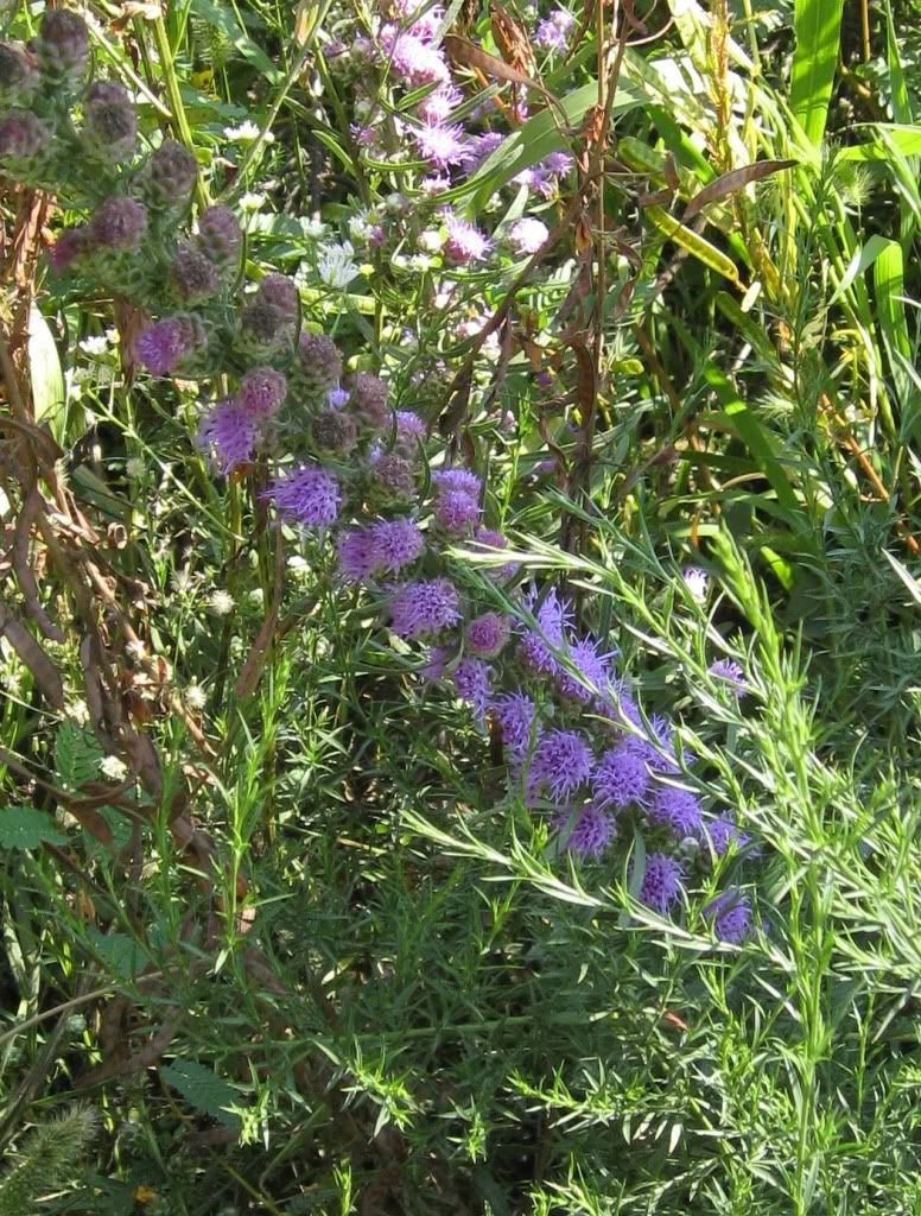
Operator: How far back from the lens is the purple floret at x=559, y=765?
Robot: 0.642 meters
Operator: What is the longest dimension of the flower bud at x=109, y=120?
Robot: 0.022 meters
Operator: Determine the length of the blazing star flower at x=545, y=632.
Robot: 0.025 meters
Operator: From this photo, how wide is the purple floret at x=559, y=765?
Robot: 0.023 meters
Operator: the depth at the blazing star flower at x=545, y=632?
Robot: 0.646 meters
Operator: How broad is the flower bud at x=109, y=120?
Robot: 0.014 meters
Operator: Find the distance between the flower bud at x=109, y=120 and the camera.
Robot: 0.588 meters
